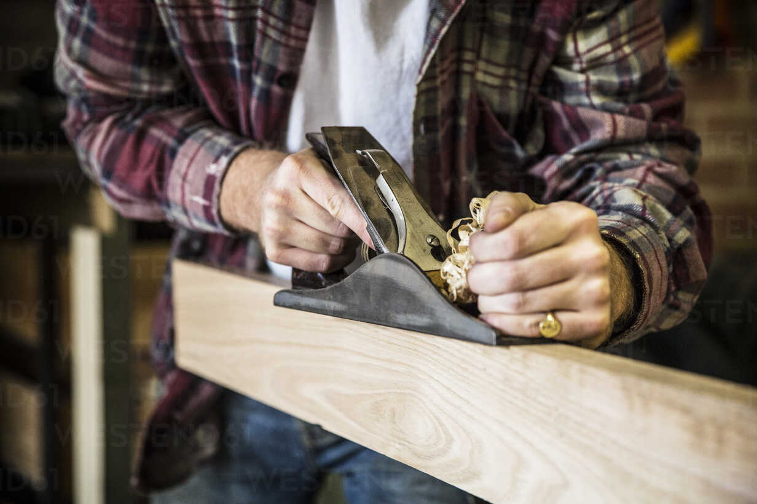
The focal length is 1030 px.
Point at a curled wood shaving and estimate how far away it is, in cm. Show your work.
Location: (461, 253)
Edge pixels: (452, 301), (476, 198)
Apparent size = sqrt((476 - 452)^2 + (301 - 198)^2) = 106 px
Actual size: about 7.2 cm
Distance from the camera = focal length * actual size / apparent size = 1030 * 7.2 / 106 = 70.0 cm
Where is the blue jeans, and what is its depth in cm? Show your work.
Location: (299, 466)
Edge pixels: (153, 496), (474, 498)
Apparent size = sqrt((474 - 153)^2 + (498 - 496)^2) = 321 px
Actual size: about 33.4 cm
Distance from the camera = focal length * actual size / apparent size = 1030 * 33.4 / 321 = 107.2 cm
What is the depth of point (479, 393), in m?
0.668
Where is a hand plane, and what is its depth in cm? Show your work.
Location: (394, 253)
Edge pixels: (325, 126), (427, 333)
Apparent size = sqrt((427 - 325)^2 + (333 - 126)^2) = 231 px
Actual size: about 17.1 cm
Distance from the camera = focal length * actual size / apparent size = 1030 * 17.1 / 231 = 76.2 cm
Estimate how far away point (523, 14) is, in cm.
96.7
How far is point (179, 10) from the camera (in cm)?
96.0
